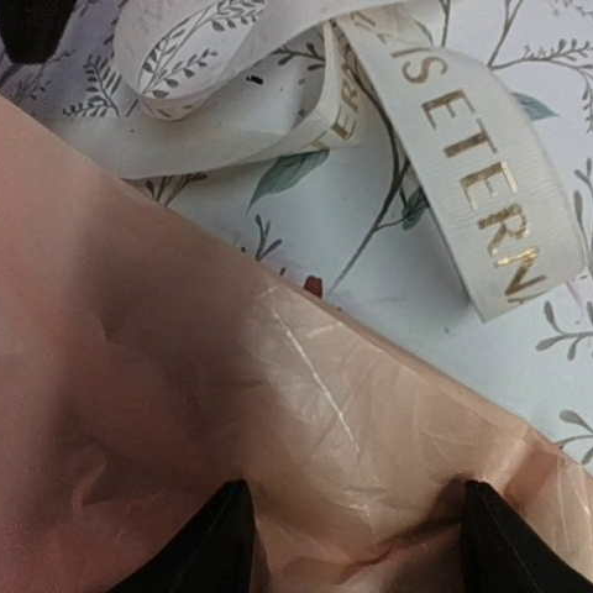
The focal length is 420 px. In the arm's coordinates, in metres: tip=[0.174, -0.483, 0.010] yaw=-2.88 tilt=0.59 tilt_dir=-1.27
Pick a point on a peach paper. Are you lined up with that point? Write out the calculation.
Peach paper: at (146, 370)
Where the gripper would land: (357, 503)
Error right in the image ≈ -0.046 m
Error up in the image ≈ 0.033 m
Image right, in the arm's axes = (cos(yaw), sin(yaw)) = (cos(-2.88), sin(-2.88)) = (-0.966, -0.259)
Image up, in the arm's axes = (-sin(yaw), cos(yaw)) = (0.259, -0.966)
Move = error right · image right + error up · image up = -0.046 · (-0.966, -0.259) + 0.033 · (0.259, -0.966) = (0.053, -0.020) m
Target = tip + move = (0.174, -0.483) + (0.053, -0.020) = (0.227, -0.503) m
Length of the move = √(0.053² + (-0.020)²) = 0.057 m
Lined up (within 0.02 m)? 0.057 ≥ 0.02, so no
